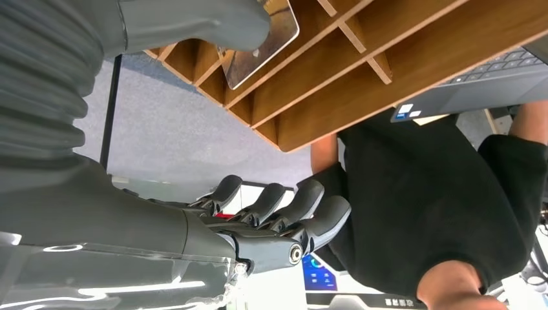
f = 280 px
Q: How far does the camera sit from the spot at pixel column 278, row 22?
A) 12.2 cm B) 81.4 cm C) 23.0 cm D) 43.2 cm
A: A) 12.2 cm
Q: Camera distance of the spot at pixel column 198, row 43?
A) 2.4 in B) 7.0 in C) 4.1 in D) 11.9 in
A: B) 7.0 in
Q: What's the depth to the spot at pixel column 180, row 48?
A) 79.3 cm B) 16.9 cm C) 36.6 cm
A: B) 16.9 cm
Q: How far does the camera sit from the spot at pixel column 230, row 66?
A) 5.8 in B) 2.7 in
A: A) 5.8 in
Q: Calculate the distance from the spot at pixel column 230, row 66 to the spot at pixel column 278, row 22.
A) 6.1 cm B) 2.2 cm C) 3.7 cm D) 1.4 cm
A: C) 3.7 cm
